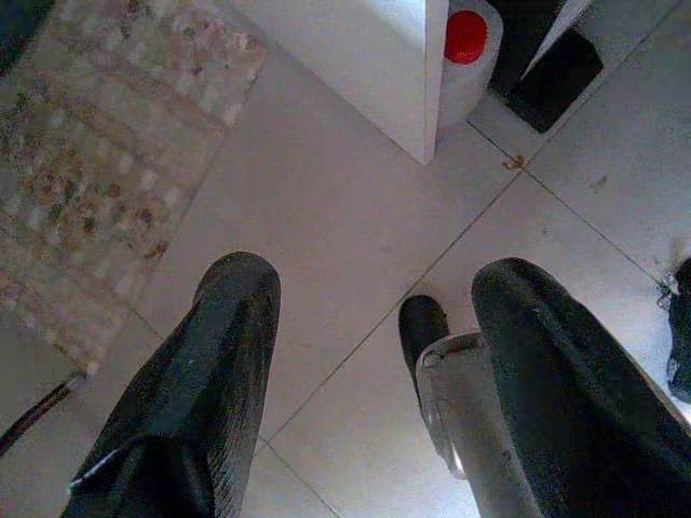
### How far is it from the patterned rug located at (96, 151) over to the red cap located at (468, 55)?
25.1in

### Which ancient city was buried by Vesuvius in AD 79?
Pompeii

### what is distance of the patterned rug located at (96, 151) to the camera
29.5in

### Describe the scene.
The camera looks down at a pale tiled floor, with two dark gripper fingers reaching in from the bottom. A patterned rug lies on the left, and a white container with a red cap stands beside a white panel at the top. A few dark objects are near the right side.

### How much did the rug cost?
I can't tell the rug's price from a photo.

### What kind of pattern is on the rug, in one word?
Floral

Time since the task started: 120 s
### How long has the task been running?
The task has been running for 120 seconds.

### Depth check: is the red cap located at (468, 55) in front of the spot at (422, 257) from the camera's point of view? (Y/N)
Y

